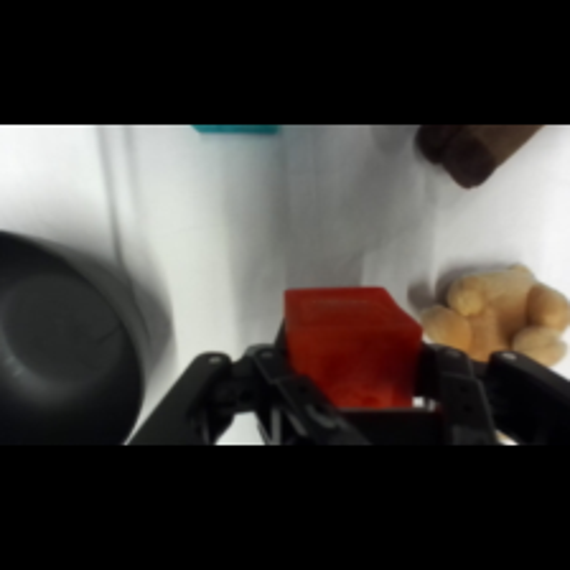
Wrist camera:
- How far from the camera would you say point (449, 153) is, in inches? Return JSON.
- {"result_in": 7}
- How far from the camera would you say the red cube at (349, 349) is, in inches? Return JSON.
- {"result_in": 5}
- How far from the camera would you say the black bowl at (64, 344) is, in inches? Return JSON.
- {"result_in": 10}
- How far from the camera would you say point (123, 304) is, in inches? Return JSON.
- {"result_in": 8}
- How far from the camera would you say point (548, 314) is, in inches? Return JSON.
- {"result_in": 7}
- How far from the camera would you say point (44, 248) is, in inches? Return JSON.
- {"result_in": 7}
